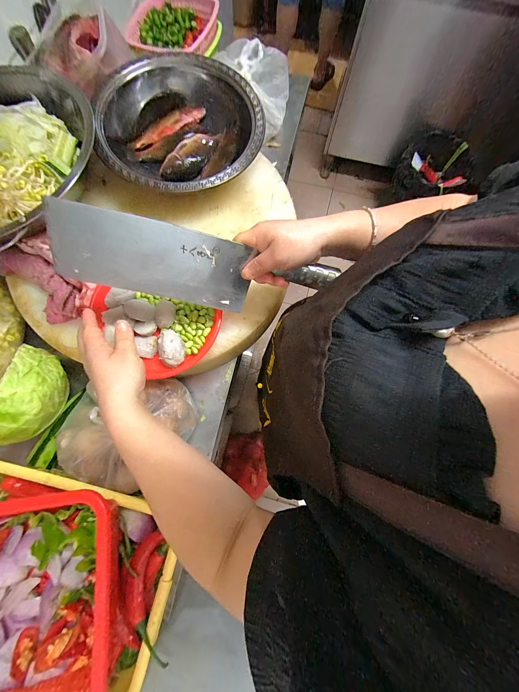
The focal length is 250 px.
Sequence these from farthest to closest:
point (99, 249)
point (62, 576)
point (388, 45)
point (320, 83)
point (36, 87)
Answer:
point (320, 83) > point (388, 45) > point (36, 87) > point (62, 576) > point (99, 249)

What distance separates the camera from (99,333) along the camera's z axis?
28.6cm

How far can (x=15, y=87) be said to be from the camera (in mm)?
397

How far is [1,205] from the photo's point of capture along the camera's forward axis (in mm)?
357

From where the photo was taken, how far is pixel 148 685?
340mm

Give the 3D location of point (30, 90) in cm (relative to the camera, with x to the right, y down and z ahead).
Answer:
(-37.1, -41.3, 39.9)

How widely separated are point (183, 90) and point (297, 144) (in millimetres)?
1389

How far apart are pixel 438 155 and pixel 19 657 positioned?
203.5cm

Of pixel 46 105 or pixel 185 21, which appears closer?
pixel 46 105

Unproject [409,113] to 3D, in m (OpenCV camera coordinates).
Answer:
(0.680, -1.051, 1.120)

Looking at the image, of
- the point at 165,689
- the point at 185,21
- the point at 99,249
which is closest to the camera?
the point at 99,249

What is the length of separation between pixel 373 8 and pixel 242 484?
1.776 metres

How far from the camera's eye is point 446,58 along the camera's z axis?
89.8 cm

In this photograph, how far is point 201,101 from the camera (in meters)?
0.440

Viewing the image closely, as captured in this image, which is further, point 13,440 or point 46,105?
point 46,105

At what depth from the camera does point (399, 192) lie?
46.78 inches

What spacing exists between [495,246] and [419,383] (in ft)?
0.290

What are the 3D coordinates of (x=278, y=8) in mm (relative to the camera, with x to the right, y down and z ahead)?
(112, -1996, 1461)

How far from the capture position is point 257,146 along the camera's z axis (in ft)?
1.309

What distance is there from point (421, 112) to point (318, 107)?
785 mm

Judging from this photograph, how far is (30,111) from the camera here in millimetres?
401

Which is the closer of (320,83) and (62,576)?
(62,576)

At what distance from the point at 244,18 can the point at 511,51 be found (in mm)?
1654
